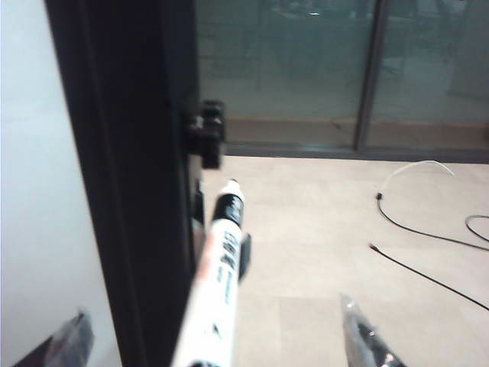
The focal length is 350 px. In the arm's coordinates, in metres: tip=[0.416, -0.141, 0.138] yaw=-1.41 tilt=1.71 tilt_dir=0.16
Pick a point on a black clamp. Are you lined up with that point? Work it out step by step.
Black clamp: at (208, 134)
Spot straight below the gripper: (216, 333)
Gap right in the picture ≈ -0.005 m
Gap up in the picture ≈ 0.030 m
Picture right, in the arm's axes = (cos(yaw), sin(yaw)) = (cos(-1.41), sin(-1.41)) = (0.160, -0.987)
Picture up, in the arm's axes = (-sin(yaw), cos(yaw)) = (0.987, 0.160)
Move = gap right × picture right + gap up × picture up = -0.005 × (0.160, -0.987) + 0.030 × (0.987, 0.160) = (0.029, 0.010) m
Goal = tip + move = (0.416, -0.141) + (0.029, 0.010) = (0.445, -0.131) m
Distance to move = √(0.029² + 0.010²) = 0.031 m
Lined up (within 0.02 m)? 0.031 ≥ 0.02, so no
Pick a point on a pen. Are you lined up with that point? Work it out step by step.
Pen: at (218, 284)
Spot straight below the gripper: (216, 333)
Gap right in the picture ≈ -0.001 m
Gap up in the picture ≈ 0.018 m
Picture right, in the arm's axes = (cos(yaw), sin(yaw)) = (cos(-1.41), sin(-1.41)) = (0.160, -0.987)
Picture up, in the arm's axes = (-sin(yaw), cos(yaw)) = (0.987, 0.160)
Move = gap right × picture right + gap up × picture up = -0.001 × (0.160, -0.987) + 0.018 × (0.987, 0.160) = (0.018, 0.004) m
Goal = tip + move = (0.416, -0.141) + (0.018, 0.004) = (0.434, -0.137) m
Distance to move = √(0.018² + 0.004²) = 0.018 m
Lined up (within 0.02 m)? 0.018 < 0.02, so yes
